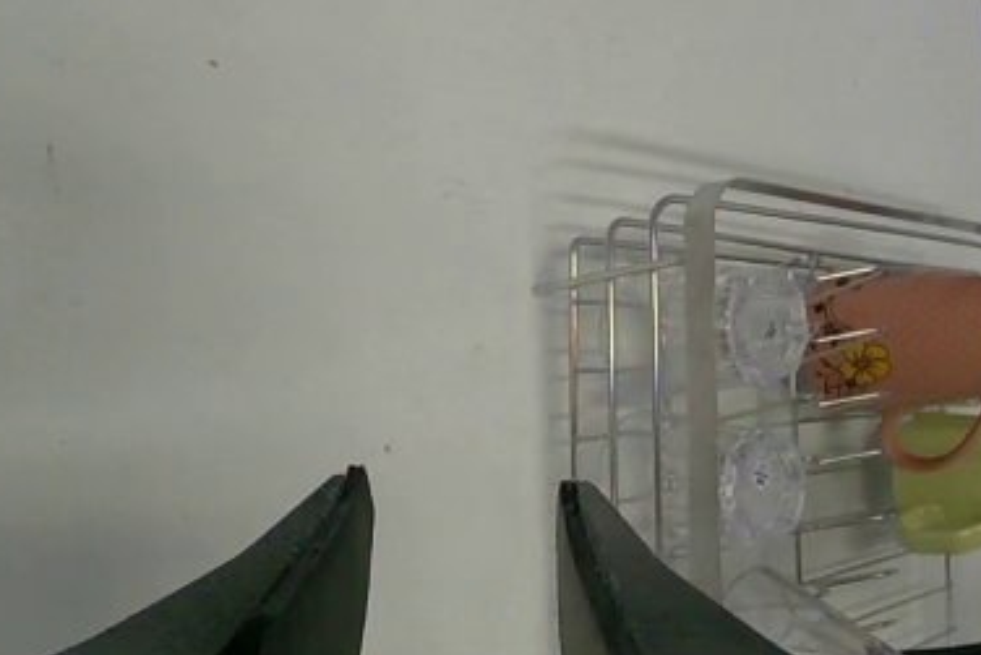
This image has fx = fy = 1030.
The pink mug near (932,337) lies roughly 0.432 m from the fingertips.
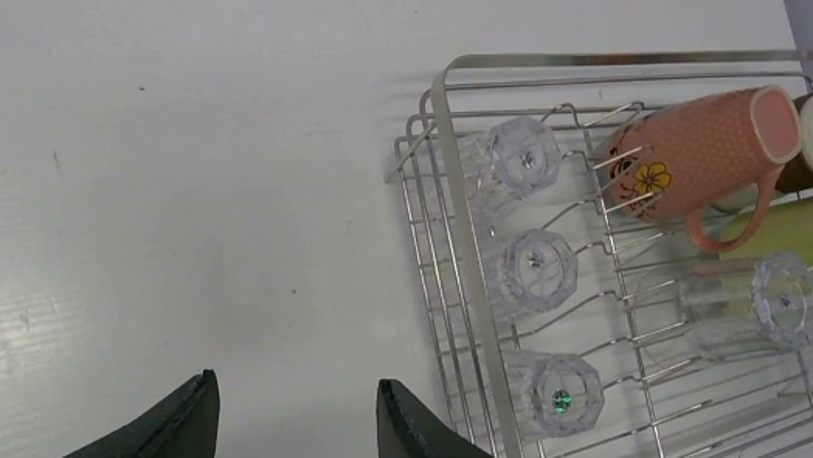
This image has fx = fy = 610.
The pink mug near (717,143) lies roughly 0.387 m from the fingertips.
